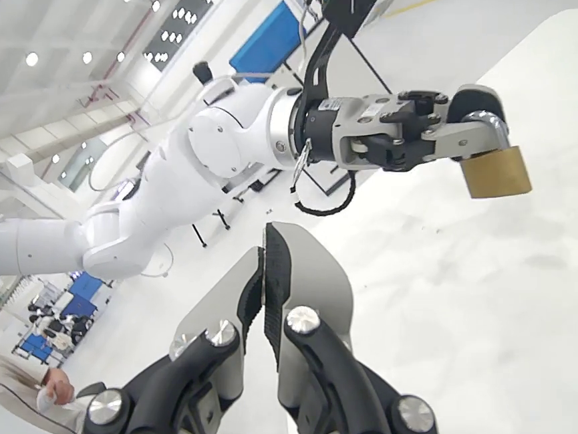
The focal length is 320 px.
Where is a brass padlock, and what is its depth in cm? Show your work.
Position in the image: (498, 173)
Edge pixels: (490, 152), (501, 196)
Size in the image = √((501 - 490)² + (196 - 152)²) = 45 px
Physical size ≈ 3.3 cm
Distance = focal length · physical size / size in the image = 320 · 3.3 / 45 = 23.5 cm
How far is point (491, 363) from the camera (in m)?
0.229
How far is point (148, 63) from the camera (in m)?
5.673
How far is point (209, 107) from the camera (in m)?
0.330
